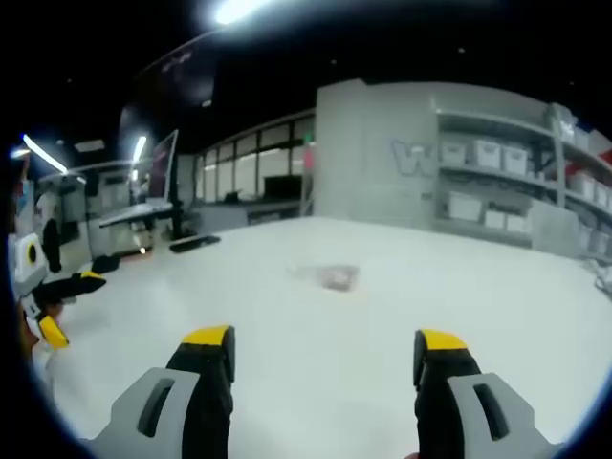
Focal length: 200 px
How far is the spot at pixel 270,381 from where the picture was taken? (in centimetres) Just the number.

14.6

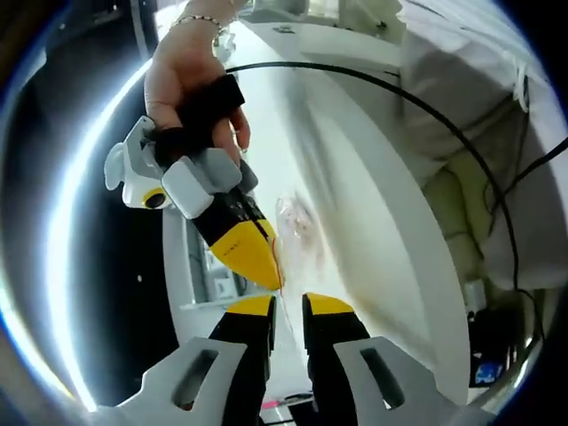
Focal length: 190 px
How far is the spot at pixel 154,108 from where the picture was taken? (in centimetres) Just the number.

10.4

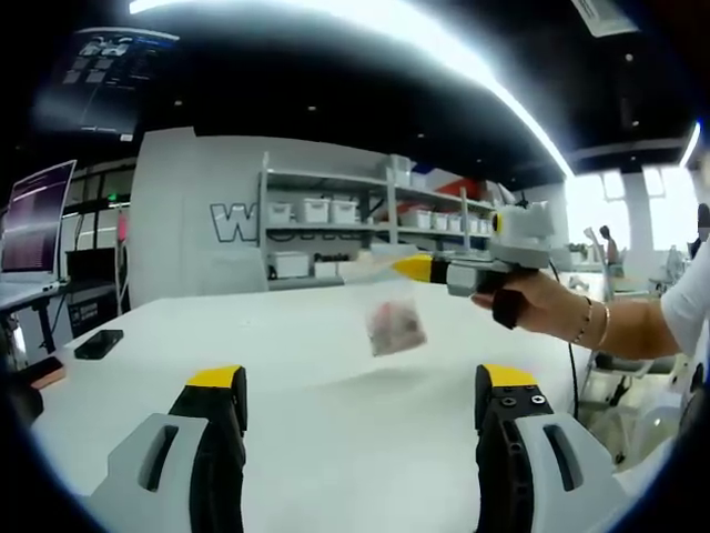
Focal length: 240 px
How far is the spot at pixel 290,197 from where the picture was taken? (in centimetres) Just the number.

316.7

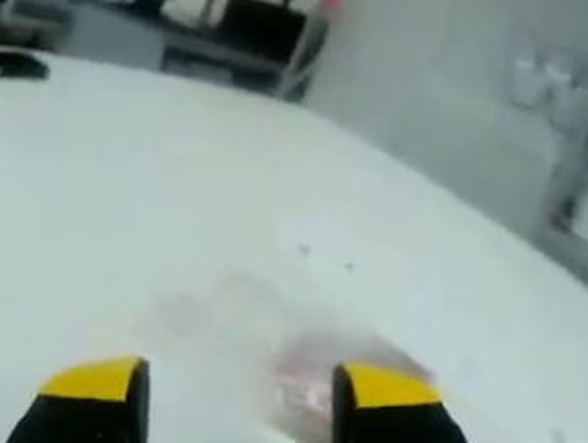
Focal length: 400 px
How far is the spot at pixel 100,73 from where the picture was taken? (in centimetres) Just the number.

51.1

